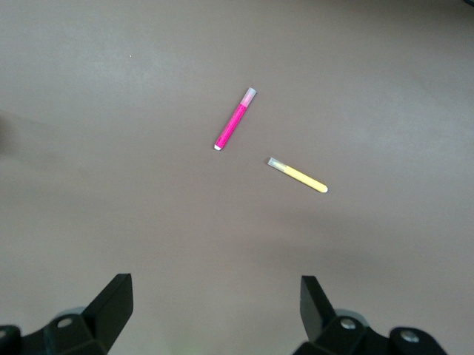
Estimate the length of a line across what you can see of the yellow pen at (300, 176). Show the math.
Physical span ≈ 13.3 cm
Endpoints: (269, 160), (327, 191)
Span in the image = √((327 − 269)² + (191 − 160)²) = 66 px
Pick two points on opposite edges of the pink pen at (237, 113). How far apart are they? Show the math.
Physical span ≈ 13.4 cm
Endpoints: (216, 149), (253, 89)
Span in the image = √((253 − 216)² + (149 − 89)²) = 70 px
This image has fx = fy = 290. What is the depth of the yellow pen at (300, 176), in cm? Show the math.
Depth = focal length × physical span / span in the image = 290 × 13.3 / 66 = 58.4 cm
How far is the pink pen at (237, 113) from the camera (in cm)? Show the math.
Depth = focal length × physical span / span in the image = 290 × 13.4 / 70 = 55.5 cm
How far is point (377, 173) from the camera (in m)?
0.583
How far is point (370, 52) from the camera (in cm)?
54.3
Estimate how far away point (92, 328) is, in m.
0.112
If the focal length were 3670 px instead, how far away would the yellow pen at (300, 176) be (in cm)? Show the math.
Depth = focal length × physical span / span in the image = 3670 × 13.3 / 66 = 739.6 cm
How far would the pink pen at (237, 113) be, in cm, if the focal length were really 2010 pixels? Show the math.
Depth = focal length × physical span / span in the image = 2010 × 13.4 / 70 = 384.8 cm
